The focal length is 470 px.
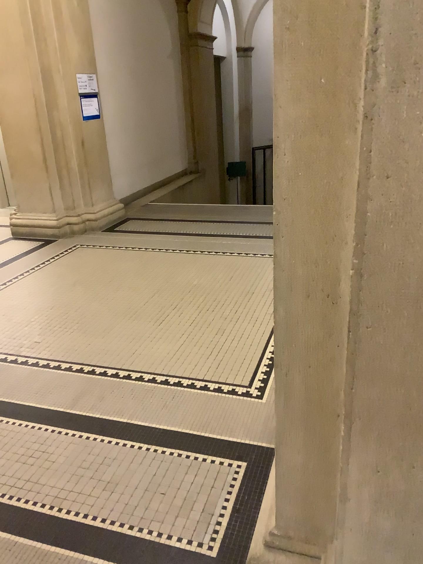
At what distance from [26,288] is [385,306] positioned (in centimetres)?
383

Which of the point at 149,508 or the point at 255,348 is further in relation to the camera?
the point at 255,348

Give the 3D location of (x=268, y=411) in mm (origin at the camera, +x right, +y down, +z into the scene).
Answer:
(292, 682, 2350)

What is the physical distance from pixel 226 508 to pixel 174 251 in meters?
3.34

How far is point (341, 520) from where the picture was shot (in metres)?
1.15

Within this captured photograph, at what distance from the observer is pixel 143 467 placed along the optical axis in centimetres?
208

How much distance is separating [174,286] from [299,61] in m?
3.15

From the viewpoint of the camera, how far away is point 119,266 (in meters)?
4.58

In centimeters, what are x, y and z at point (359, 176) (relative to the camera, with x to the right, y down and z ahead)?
(27, -18, 85)

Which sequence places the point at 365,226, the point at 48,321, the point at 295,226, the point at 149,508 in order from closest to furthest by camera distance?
the point at 365,226 → the point at 295,226 → the point at 149,508 → the point at 48,321

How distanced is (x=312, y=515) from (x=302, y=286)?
2.44ft

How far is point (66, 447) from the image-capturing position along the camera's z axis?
7.32ft

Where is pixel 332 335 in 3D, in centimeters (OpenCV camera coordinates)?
(30, 15, 117)

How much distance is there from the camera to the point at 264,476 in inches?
78.2

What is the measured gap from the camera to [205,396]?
8.37ft

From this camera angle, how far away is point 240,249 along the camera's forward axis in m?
4.88

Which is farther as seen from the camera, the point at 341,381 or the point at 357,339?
the point at 341,381

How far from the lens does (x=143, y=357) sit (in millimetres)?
2973

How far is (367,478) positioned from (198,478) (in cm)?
108

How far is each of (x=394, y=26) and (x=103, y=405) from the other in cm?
226

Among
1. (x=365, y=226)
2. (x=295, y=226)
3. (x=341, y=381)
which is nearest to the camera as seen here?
(x=365, y=226)

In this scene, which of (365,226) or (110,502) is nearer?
(365,226)

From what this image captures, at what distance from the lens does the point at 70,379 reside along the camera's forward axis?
9.14 feet
